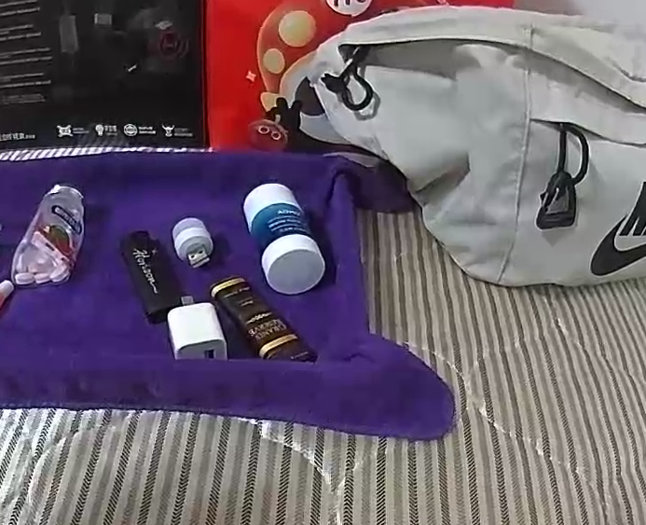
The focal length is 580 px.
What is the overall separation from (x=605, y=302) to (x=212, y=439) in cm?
30.7

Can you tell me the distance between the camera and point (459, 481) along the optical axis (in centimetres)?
26.6

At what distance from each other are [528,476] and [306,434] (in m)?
0.120

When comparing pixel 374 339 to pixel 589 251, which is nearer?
pixel 374 339

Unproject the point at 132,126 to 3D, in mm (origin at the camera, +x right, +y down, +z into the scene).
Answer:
(-162, -128, 483)

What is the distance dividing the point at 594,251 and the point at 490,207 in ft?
0.280

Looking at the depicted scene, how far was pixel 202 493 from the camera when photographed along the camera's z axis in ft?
0.807

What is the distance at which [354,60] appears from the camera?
364 millimetres

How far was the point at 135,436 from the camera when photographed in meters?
0.265

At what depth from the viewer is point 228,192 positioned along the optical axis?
0.419 meters

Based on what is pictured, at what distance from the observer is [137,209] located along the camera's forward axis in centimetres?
40.8

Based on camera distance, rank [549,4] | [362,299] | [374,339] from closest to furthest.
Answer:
[374,339] → [362,299] → [549,4]

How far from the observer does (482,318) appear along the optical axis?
1.197ft

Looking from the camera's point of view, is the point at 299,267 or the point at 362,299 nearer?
the point at 362,299

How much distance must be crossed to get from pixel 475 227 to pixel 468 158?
45mm

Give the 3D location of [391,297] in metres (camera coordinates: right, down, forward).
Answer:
(0.044, 0.022, 0.368)

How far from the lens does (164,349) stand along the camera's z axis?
12.09 inches
